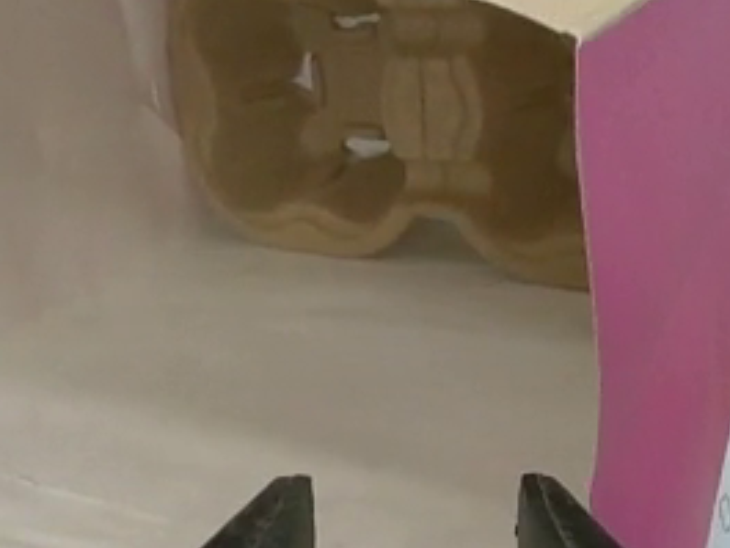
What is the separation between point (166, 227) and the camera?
1.293ft

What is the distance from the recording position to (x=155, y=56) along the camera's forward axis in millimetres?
370

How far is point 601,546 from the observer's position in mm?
111

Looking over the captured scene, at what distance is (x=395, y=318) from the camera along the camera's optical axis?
14.15 inches

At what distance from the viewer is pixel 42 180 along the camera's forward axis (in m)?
0.337

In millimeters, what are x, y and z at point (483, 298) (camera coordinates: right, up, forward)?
(40, -9, 367)

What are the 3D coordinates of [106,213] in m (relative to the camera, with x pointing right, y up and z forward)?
(-0.086, 0.020, 0.367)

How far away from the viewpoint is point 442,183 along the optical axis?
344 mm

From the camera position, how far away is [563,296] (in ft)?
1.187

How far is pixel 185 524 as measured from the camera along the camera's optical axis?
25.4cm

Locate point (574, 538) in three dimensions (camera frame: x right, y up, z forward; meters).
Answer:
(0.022, -0.028, 0.112)

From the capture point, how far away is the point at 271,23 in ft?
1.190

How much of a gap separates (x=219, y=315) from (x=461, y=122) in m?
0.102
